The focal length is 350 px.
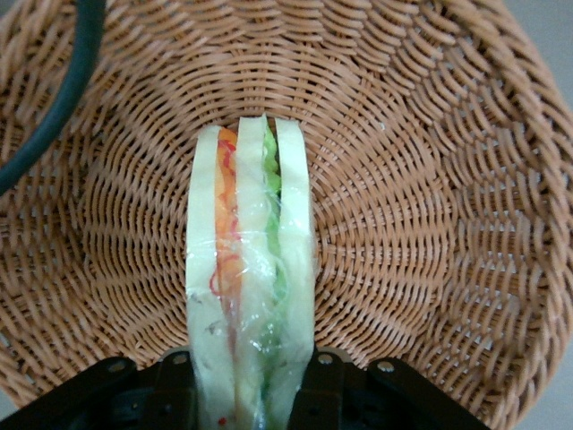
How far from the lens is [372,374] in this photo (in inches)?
4.33

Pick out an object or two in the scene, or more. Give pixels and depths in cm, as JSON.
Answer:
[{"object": "sandwich", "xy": [249, 270], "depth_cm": 11.9}]

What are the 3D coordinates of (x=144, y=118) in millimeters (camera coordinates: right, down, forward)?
(-79, -55, 189)

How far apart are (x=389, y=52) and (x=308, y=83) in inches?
1.66

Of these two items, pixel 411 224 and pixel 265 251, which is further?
pixel 411 224

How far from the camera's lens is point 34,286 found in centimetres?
18.9

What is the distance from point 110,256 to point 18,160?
0.072m

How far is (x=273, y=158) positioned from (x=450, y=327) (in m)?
0.137

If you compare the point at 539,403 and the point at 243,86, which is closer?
the point at 243,86

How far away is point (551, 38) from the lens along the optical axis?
0.599 feet

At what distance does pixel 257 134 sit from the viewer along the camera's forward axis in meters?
0.147

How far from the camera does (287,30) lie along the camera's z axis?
0.172 m

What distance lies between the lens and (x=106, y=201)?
7.82 inches

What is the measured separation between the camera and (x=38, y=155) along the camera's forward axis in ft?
0.509

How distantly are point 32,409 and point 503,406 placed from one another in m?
0.182

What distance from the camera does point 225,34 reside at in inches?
6.97

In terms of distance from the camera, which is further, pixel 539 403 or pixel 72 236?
pixel 539 403

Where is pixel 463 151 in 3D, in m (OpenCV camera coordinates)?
(0.086, -0.034, 0.171)
